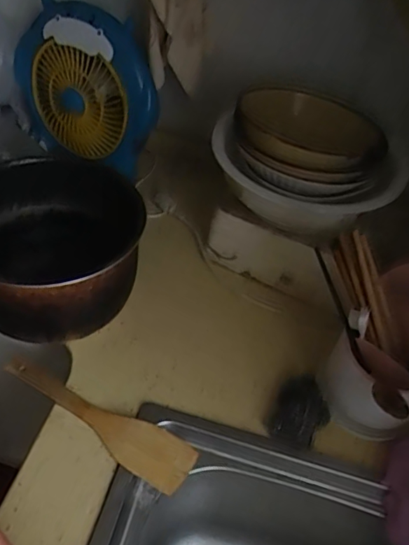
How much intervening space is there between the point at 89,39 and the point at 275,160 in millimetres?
322

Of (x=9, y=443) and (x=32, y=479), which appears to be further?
(x=9, y=443)

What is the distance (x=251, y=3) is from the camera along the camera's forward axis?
723 millimetres

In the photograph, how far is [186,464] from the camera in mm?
515

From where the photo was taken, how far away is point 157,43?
27.75 inches

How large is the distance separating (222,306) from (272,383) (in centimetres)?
14.6

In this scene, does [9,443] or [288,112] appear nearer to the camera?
[288,112]

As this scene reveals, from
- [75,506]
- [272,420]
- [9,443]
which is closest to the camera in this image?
[75,506]

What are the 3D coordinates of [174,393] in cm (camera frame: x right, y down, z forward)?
(-3.6, 14.4, 59.6)

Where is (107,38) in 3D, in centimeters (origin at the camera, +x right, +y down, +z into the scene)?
(-13.2, -31.8, 68.3)

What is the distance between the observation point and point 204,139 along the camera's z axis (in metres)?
0.86

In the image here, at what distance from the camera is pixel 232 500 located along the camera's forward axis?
594mm

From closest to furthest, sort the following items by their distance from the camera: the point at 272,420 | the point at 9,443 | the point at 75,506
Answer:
the point at 75,506
the point at 272,420
the point at 9,443

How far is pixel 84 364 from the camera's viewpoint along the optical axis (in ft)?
1.98

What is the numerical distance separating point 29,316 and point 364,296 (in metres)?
0.36

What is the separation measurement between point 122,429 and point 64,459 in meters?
0.07

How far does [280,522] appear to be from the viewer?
0.61 meters

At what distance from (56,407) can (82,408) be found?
0.099ft

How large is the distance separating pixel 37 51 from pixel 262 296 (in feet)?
1.61

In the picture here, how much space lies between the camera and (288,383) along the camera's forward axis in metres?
0.60

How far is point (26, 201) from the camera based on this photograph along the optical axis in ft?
2.29

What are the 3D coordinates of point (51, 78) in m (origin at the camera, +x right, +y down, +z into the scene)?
(-0.232, -0.295, 0.758)

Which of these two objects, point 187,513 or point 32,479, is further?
point 187,513
